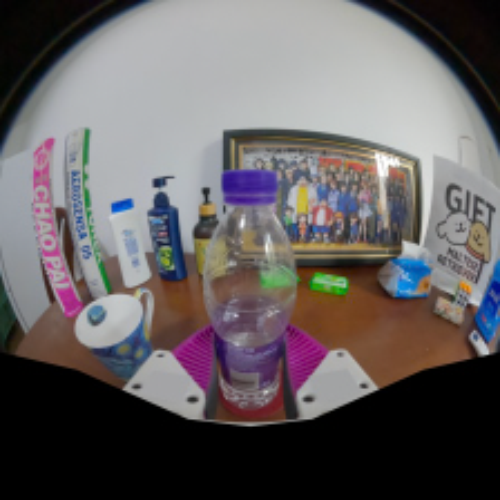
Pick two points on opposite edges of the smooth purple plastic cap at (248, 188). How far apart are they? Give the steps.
Actual size ≈ 1.6 cm
Endpoints: (248, 170), (248, 204)
Size in the image = 204 - 170 = 34 px
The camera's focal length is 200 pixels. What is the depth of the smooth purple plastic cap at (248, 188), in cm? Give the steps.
Depth = focal length · actual size / size in the image = 200 · 1.6 / 34 = 9.4 cm
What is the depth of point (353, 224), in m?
0.46
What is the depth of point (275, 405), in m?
0.17
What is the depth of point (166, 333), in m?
0.28
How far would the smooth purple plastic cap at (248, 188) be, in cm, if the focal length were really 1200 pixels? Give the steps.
Depth = focal length · actual size / size in the image = 1200 · 1.6 / 34 = 56.5 cm
